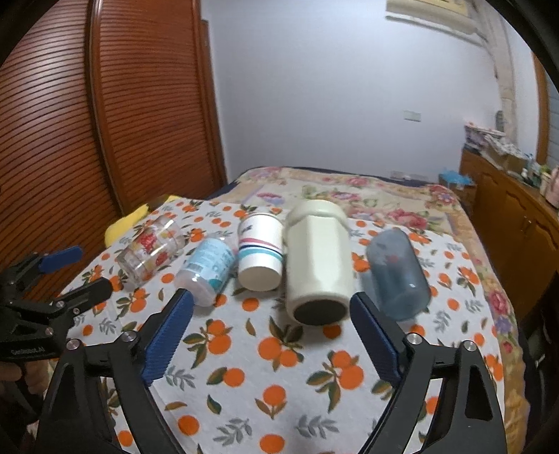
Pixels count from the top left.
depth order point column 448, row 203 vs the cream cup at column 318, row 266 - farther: Point column 448, row 203
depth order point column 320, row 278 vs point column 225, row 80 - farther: Point column 225, row 80
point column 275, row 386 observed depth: 16.5 cm
